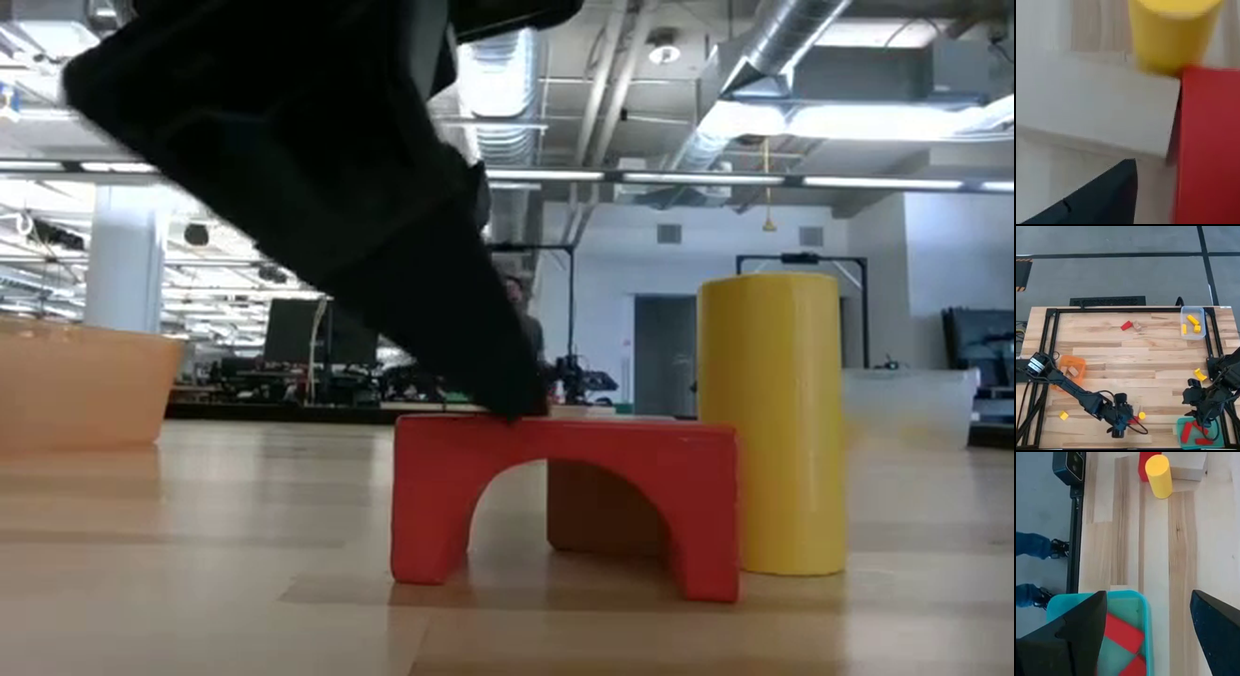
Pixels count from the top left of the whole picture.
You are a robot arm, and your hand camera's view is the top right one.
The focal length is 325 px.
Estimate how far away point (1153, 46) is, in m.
0.113
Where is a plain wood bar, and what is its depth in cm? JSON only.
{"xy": [1086, 114], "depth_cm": 11.2}
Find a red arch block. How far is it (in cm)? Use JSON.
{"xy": [1219, 152], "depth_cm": 10.9}
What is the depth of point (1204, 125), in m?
0.112
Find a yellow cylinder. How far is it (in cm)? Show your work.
Position in the image: (1176, 0)
Opposite edges: (1128, 5), (1221, 5)
Size in pixels = 1221 - 1128 = 93 px
Physical size ≈ 2.8 cm
Distance = focal length × physical size / size in pixels = 325 × 2.8 / 93 = 9.8 cm
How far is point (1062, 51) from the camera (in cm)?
14.9
